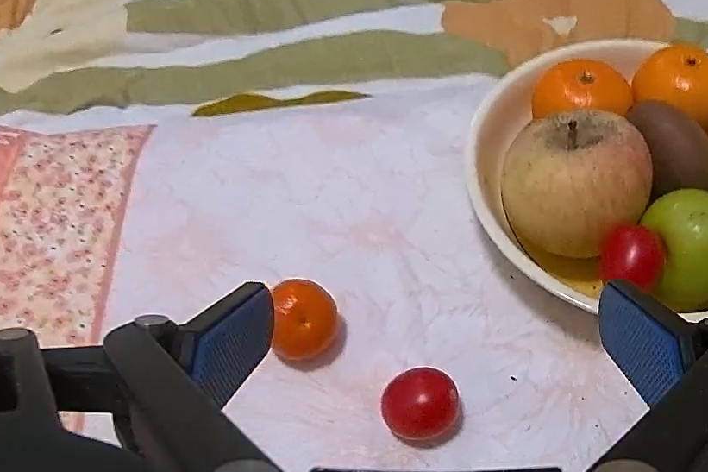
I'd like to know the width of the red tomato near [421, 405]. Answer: It measures about 1.3 inches.
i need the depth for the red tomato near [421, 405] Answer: Roughly 9.9 inches from the viewpoint.
